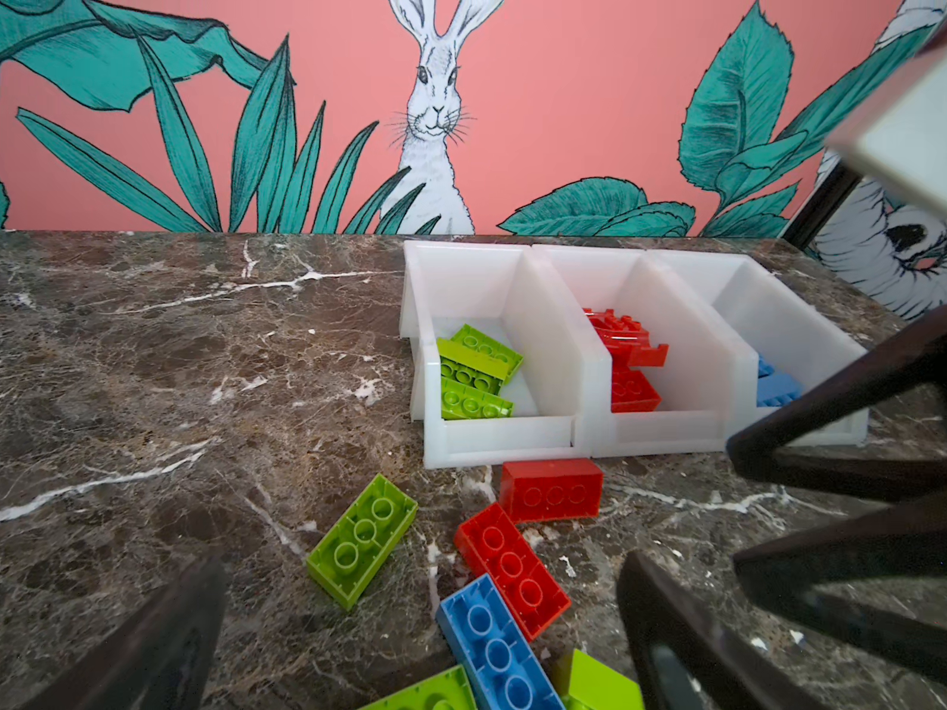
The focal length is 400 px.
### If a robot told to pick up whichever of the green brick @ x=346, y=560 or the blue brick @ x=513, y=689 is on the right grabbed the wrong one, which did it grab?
the green brick

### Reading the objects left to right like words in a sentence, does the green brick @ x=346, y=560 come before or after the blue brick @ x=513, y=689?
before

